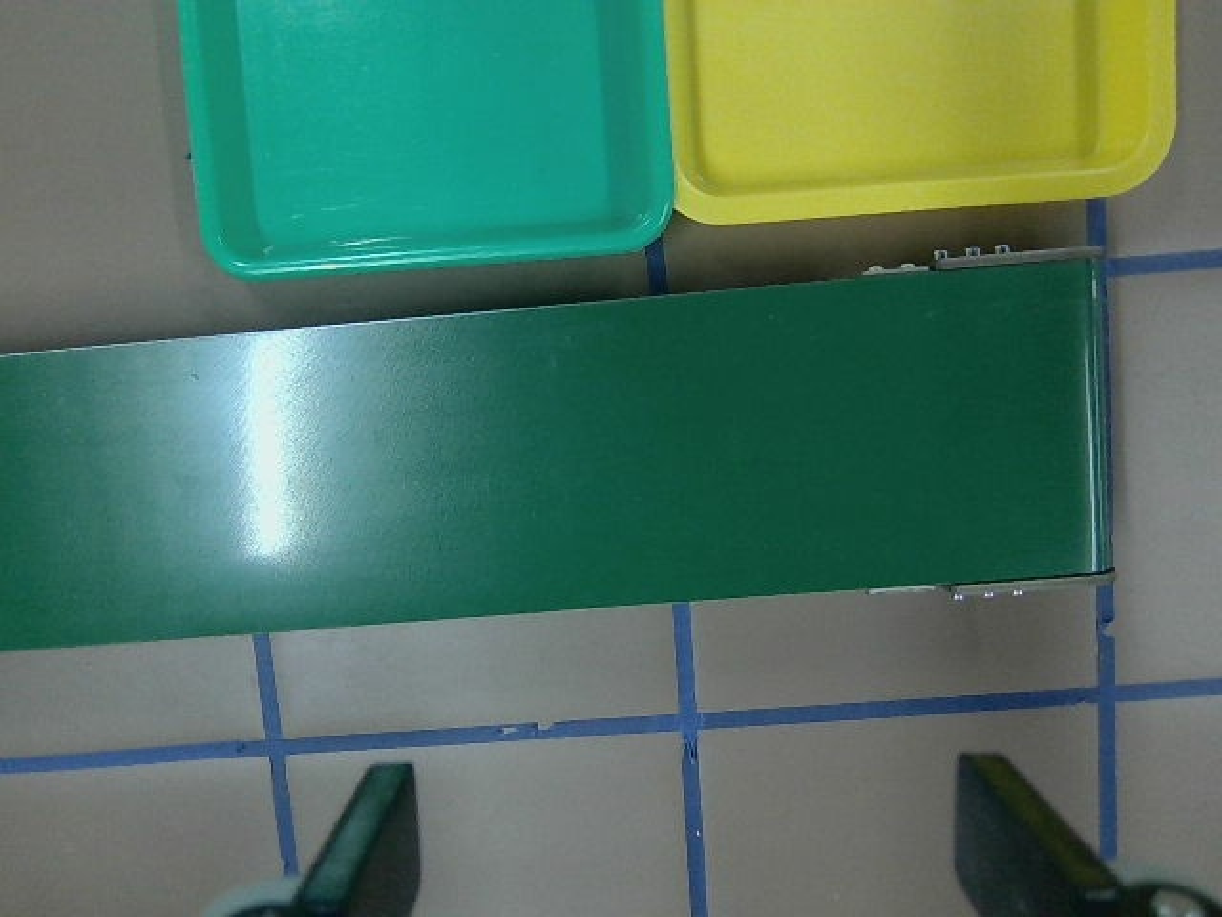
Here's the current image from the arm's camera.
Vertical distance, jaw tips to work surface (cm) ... 34.4
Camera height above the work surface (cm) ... 49.6
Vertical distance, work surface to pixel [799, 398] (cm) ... 6.9
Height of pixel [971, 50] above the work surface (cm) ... 0.0
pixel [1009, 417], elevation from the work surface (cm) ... 7.0
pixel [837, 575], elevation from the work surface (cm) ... 7.1
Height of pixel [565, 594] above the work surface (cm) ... 7.0
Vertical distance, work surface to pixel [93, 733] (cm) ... 0.0
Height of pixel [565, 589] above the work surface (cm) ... 7.0
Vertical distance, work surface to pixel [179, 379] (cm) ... 6.7
